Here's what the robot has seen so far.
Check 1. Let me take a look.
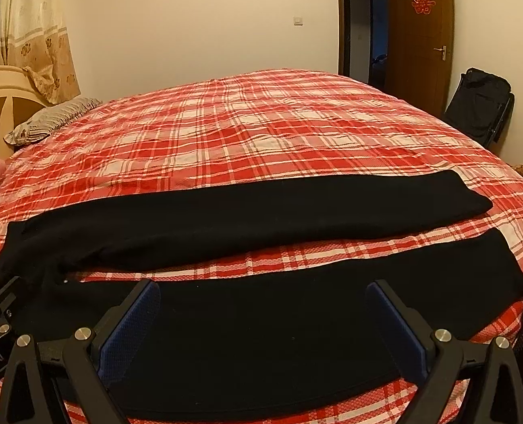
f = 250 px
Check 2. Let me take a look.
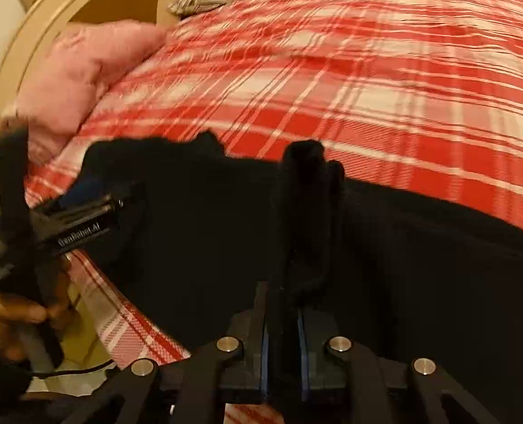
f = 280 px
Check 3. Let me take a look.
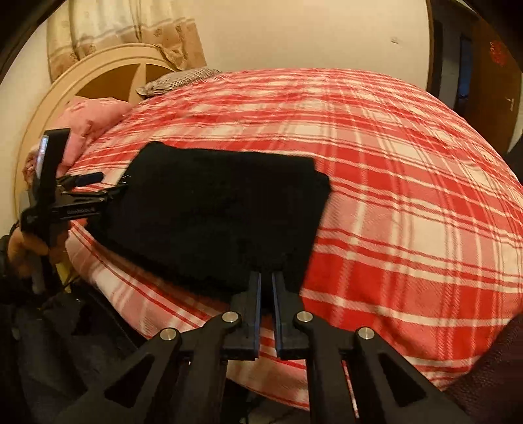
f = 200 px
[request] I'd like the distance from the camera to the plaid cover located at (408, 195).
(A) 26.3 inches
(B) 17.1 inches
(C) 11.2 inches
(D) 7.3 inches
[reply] (D)
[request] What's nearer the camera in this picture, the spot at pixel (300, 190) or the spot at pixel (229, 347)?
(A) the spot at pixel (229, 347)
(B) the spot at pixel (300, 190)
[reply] (A)
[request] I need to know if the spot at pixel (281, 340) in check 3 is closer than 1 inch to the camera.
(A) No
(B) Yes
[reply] (A)
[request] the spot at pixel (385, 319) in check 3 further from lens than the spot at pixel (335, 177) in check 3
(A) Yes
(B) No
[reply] (B)
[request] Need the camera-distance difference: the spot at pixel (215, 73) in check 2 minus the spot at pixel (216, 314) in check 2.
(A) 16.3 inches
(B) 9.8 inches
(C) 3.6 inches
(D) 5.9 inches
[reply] (B)
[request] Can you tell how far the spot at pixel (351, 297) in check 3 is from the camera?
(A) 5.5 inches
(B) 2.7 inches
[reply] (A)
